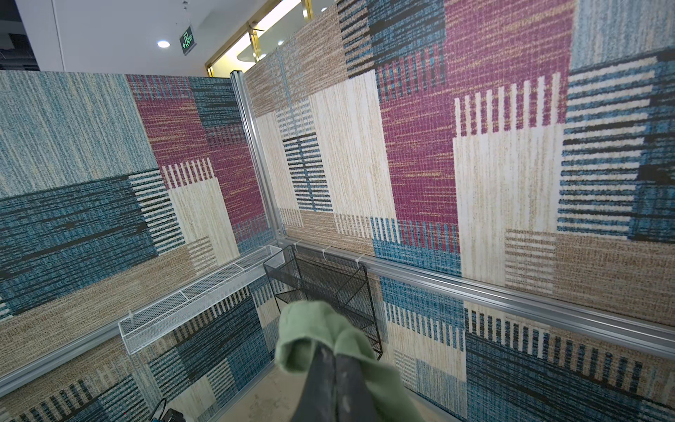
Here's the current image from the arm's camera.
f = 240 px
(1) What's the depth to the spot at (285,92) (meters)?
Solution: 0.650m
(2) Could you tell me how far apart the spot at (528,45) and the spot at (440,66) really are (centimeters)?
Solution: 11.3cm
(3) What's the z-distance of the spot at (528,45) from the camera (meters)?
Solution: 0.315m
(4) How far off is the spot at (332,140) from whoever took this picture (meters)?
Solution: 0.594m
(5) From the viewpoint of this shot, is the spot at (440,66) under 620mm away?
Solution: Yes
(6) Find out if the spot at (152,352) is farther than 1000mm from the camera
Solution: No
